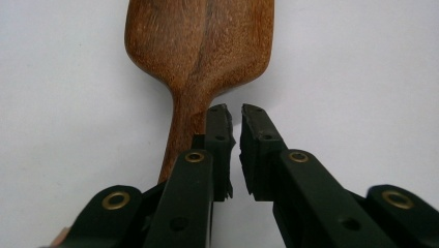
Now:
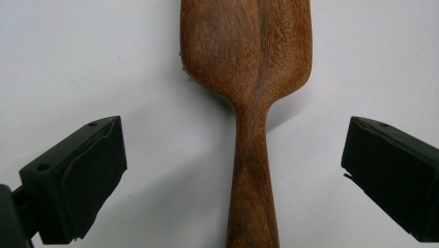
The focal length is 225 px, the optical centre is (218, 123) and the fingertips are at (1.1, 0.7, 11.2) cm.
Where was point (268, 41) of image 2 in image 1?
[214, 24]
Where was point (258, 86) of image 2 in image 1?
[196, 70]
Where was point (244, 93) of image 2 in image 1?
[181, 77]
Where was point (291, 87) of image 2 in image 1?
[239, 75]
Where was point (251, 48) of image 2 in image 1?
[192, 29]
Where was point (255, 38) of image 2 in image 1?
[198, 20]
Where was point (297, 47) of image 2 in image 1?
[250, 32]
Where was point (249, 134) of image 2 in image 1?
[181, 123]
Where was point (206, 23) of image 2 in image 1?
[150, 4]
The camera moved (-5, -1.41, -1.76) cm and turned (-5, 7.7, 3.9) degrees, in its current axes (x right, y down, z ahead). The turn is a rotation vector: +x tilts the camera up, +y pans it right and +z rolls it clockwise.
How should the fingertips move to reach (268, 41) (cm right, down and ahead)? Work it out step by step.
Match in image 1: (214, 24)
Lens distortion: small
Without the rotation = (214, 24) rotated by (5, -7.7, -3.9) degrees = (175, 0)
Shift in x = 175 - 268 = -93 px
Pixels from centre = 175 - 218 = -43 px
Depth = (focal length × move right - pixels from centre × move ahead) / shift = (225 × (-5) - (-43) × (-1.76)) / (-93) = (-1125 - 75.68) / (-93) = -1200.68 / (-93) = 12.9 cm
Right of the camera = (x - centre x) × depth / focal length = (268 - 218) × 12.9 / 225 = 2.9 cm
Down from the camera = (y - centre y) × depth / focal length = (41 - 123) × 12.9 / 225 = -4.7 cm
From the fingertips = (right, down, depth) - fingertips = (2.9, -4.7, 12.9) - (1.1, 0.7, 11.2) = (1.8, -5.4, 1.7) cm
If I closed now, would that point be between the fingertips? no
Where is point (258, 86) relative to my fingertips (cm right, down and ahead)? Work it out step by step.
Match in image 1: (196, 70)
Lens distortion: small
Without the rotation = (196, 70) rotated by (5, -7.7, -3.9) degrees = (159, 50)
Shift in x = 159 - 258 = -99 px
Pixels from centre = 159 - 218 = -59 px
Depth = (focal length × move right - pixels from centre × move ahead) / shift = (225 × (-5) - (-59) × (-1.76)) / (-99) = (-1125 - 103.84) / (-99) = -1228.84 / (-99) = 12.4 cm
Right of the camera = (x - centre x) × depth / focal length = (258 - 218) × 12.4 / 225 = 2.2 cm
Down from the camera = (y - centre y) × depth / focal length = (86 - 123) × 12.4 / 225 = -2.0 cm
From the fingertips = (right, down, depth) - fingertips = (2.2, -2.0, 12.4) - (1.1, 0.7, 11.2) = (1.1, -2.7, 1.2) cm
If I closed now, would that point be between the fingertips? no
